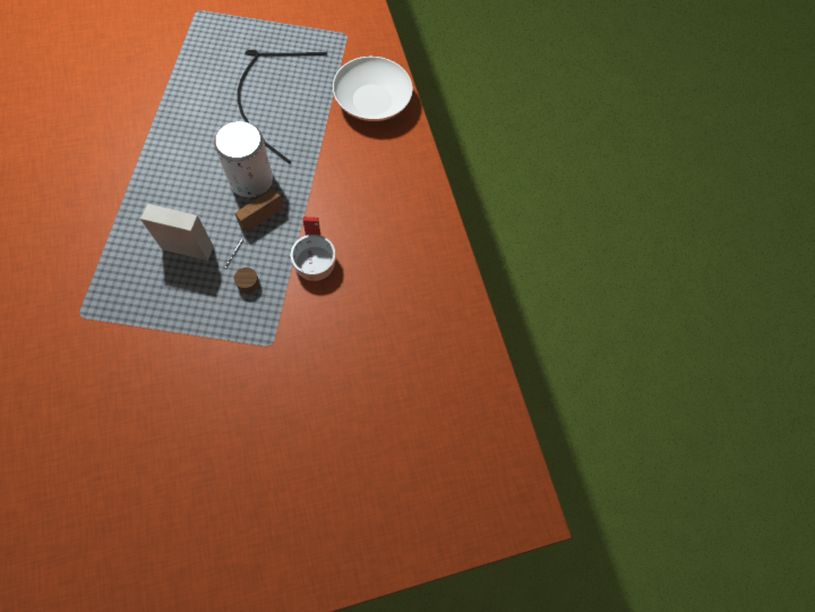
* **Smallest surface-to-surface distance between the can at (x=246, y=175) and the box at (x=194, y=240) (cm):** 10.0
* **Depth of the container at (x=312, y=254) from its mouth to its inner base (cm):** 3.0
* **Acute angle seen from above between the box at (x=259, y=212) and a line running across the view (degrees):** 41
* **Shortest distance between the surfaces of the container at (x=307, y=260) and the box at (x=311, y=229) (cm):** 0.7
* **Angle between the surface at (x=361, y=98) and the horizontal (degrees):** 0
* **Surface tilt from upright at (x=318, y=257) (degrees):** 90
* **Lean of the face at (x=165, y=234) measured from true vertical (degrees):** 0
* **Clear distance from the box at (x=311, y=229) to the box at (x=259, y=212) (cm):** 6.5
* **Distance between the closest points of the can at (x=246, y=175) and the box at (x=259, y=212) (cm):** 2.3
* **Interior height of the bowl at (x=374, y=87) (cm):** 3.3
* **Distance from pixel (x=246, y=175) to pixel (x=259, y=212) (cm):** 6.1
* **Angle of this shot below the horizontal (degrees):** 68
